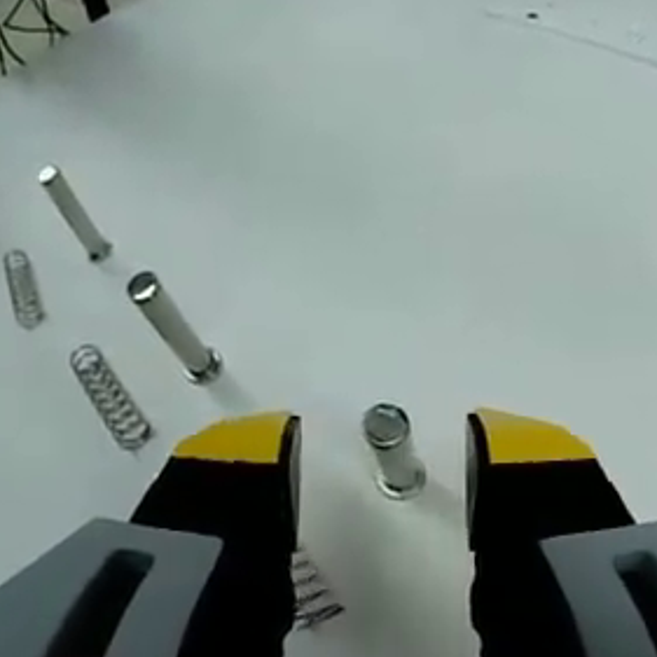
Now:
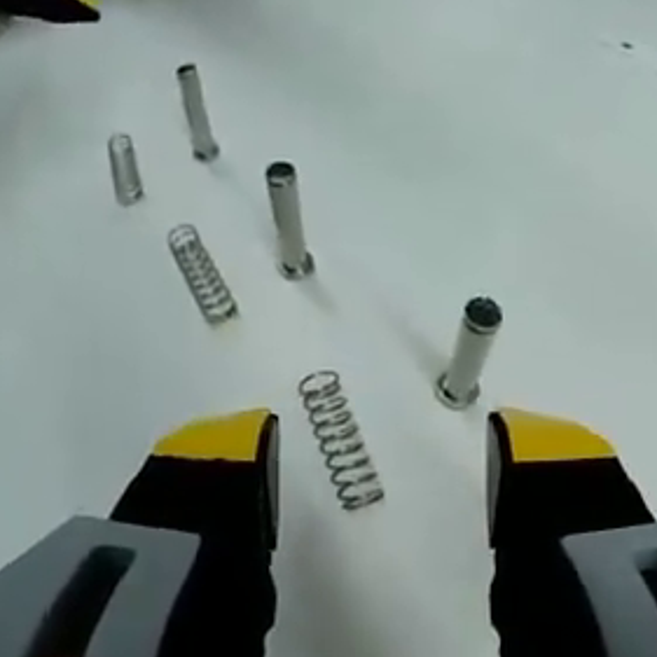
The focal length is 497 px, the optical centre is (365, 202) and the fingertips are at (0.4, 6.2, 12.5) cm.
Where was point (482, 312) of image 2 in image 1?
[386, 422]
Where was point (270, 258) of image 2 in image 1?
[177, 363]
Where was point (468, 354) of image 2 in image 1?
[388, 462]
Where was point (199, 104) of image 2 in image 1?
[77, 208]
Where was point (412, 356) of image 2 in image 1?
[345, 447]
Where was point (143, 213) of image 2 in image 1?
[47, 336]
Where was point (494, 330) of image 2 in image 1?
[403, 439]
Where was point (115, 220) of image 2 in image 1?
[22, 349]
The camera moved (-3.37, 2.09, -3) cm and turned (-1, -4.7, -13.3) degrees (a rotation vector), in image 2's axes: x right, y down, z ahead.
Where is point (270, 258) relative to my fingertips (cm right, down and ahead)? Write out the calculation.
Same point in image 1: (177, 363)
Lens distortion: too large to triangulate
Estimated depth ≈ 23.2 cm
Right of the camera = (x - centre x) * depth / focal length = (270 - 365) * 23.2 / 497 = -4.4 cm
Down from the camera = (y - centre y) * depth / focal length = (258 - 202) * 23.2 / 497 = 2.6 cm
Offset = (right, down, depth) - fingertips = (-4.4, 2.6, 23.2) - (0.4, 6.2, 12.5) = (-4.8, -3.6, 10.7) cm
Between the fingers? no
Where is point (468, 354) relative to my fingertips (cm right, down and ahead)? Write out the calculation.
Same point in image 1: (388, 462)
Lens distortion: too large to triangulate
Estimated depth ≈ 15.2 cm
Right of the camera ≈ 3.3 cm
Down from the camera ≈ 4.9 cm
Offset = (right, down, depth) - fingertips = (3.3, 4.9, 15.2) - (0.4, 6.2, 12.5) = (2.9, -1.3, 2.7) cm
Between the fingers? no
